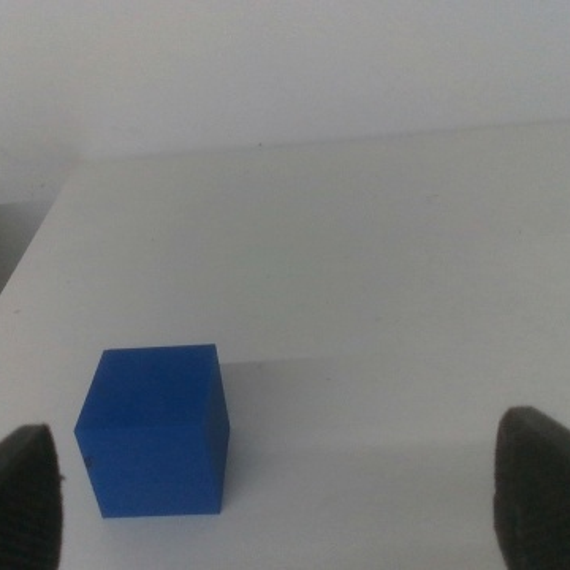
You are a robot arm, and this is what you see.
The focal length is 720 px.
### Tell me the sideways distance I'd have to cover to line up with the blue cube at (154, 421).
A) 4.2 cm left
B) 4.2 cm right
A) 4.2 cm left

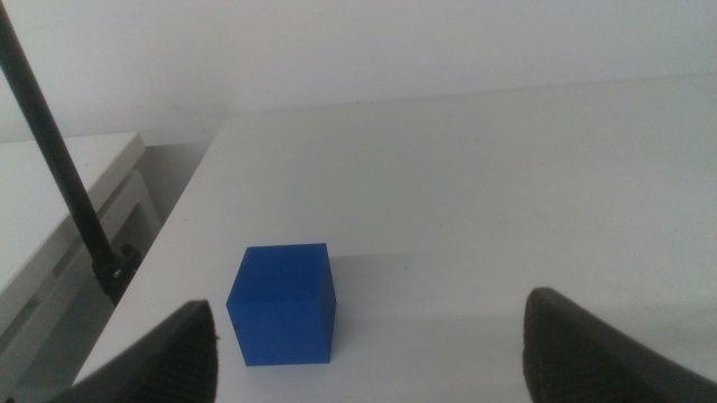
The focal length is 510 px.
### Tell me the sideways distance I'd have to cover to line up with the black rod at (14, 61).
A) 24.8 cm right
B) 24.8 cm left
B) 24.8 cm left

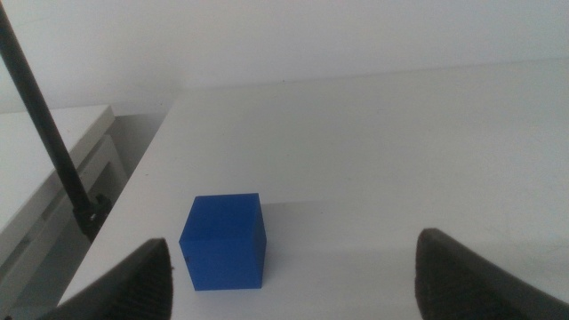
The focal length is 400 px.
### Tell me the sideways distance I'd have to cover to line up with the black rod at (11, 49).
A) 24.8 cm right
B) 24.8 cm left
B) 24.8 cm left

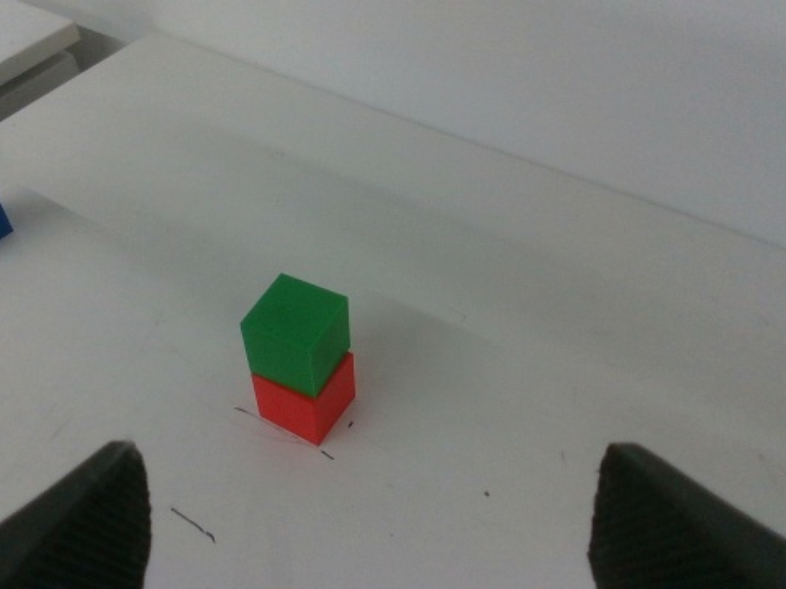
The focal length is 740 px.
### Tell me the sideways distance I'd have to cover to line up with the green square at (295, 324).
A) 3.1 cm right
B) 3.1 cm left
B) 3.1 cm left

